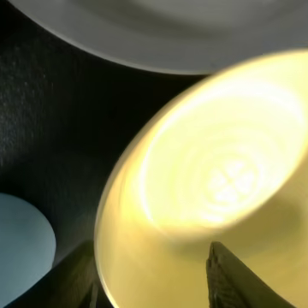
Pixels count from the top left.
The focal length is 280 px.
Input: Before grasping the pale plate seen at (178, 25), what lateral and vertical alignment move is needed? Answer in centimeters.
Output: Right: 1.1 centimetres / up: 7.2 centimetres.
Input: how far forward must the claw go to be level with the pale plate seen at (178, 25)
Answer in centimeters.
Output: 5.4 centimetres.
